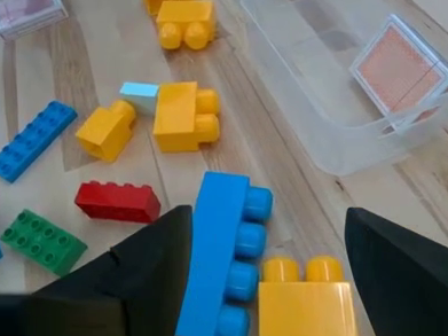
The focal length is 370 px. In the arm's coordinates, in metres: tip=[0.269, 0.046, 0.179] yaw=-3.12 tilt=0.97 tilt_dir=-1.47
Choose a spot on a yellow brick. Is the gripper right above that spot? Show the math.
Yellow brick: at (301, 305)
Spot straight below the gripper: (279, 328)
Gap right in the image ≈ 0.015 m
Gap up in the image ≈ 0.014 m
Image right, in the arm's axes = (cos(yaw), sin(yaw)) = (cos(-3.12), sin(-3.12)) = (-1.000, -0.022)
Image up, in the arm's axes = (-sin(yaw), cos(yaw)) = (0.022, -1.000)
Move = gap right * image right + gap up * image up = 0.015 * (-1.000, -0.022) + 0.014 * (0.022, -1.000) = (-0.015, -0.014) m
Goal = tip + move = (0.269, 0.046) + (-0.015, -0.014) = (0.254, 0.032) m
Length of the move = sqrt((-0.015)^2 + (-0.014)^2) = 0.021 m
Lined up (within 0.02 m)? 0.021 >= 0.02, so no
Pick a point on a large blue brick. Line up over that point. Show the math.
Large blue brick: at (220, 254)
Spot straight below the gripper: (279, 328)
Gap right in the image ≈ -0.040 m
Gap up in the image ≈ 0.052 m
Image right, in the arm's axes = (cos(yaw), sin(yaw)) = (cos(-3.12), sin(-3.12)) = (-1.000, -0.022)
Image up, in the arm's axes = (-sin(yaw), cos(yaw)) = (0.022, -1.000)
Move = gap right * image right + gap up * image up = -0.040 * (-1.000, -0.022) + 0.052 * (0.022, -1.000) = (0.041, -0.051) m
Goal = tip + move = (0.269, 0.046) + (0.041, -0.051) = (0.310, -0.005) m
Length of the move = sqrt(0.041^2 + (-0.051)^2) = 0.065 m
Lined up to begin with (within 0.02 m)? 0.065 >= 0.02, so no
